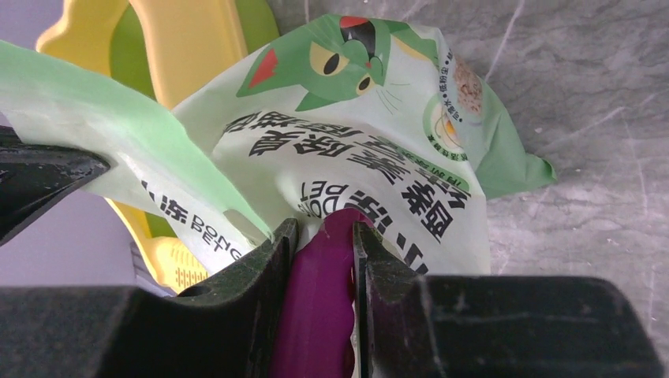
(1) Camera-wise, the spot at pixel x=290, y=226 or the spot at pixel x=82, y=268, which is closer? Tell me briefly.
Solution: The spot at pixel x=290, y=226.
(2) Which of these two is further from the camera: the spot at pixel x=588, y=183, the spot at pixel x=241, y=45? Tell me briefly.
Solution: The spot at pixel x=241, y=45, I'd say.
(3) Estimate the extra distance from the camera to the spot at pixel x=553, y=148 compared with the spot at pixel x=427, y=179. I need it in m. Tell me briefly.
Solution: 0.072 metres more distance.
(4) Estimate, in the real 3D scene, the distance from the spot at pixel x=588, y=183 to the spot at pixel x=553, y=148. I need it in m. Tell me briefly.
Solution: Just about 0.031 metres.
